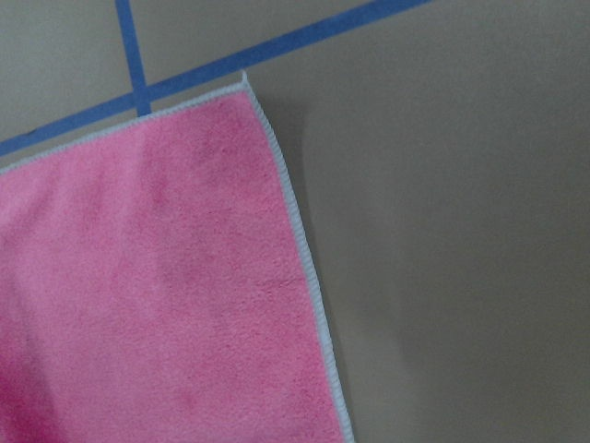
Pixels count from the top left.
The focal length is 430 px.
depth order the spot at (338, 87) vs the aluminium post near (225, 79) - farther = Aluminium post not found
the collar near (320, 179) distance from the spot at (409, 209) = No collar in view
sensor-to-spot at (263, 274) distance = 225 millimetres
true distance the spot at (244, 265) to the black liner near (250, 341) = Not in frame
